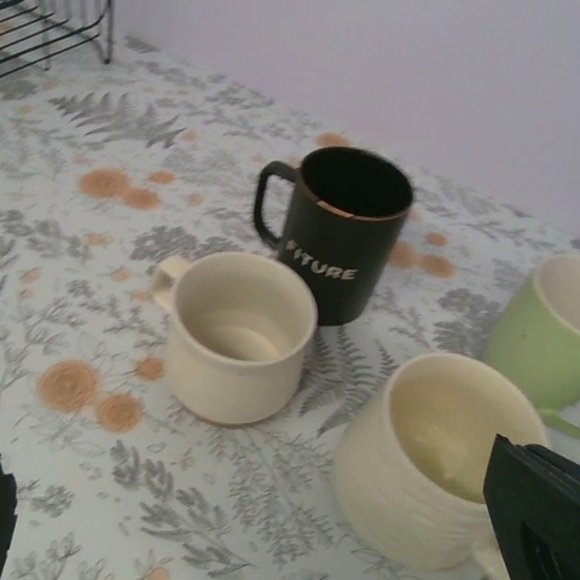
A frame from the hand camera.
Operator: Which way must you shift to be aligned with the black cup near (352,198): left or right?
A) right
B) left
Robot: A
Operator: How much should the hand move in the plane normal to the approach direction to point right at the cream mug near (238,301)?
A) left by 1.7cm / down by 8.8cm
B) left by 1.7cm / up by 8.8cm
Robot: A
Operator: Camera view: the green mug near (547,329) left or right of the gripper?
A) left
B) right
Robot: B
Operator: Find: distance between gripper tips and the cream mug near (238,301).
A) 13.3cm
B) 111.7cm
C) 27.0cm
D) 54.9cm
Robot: C
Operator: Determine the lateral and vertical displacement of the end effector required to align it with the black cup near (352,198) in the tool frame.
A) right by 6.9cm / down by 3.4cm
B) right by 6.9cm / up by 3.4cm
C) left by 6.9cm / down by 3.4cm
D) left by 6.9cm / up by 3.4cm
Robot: A
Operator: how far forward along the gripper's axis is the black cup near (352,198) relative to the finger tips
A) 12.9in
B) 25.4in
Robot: A
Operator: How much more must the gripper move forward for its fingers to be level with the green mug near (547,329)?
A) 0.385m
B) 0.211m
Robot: B
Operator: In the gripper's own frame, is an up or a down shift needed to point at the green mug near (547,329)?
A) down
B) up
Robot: A
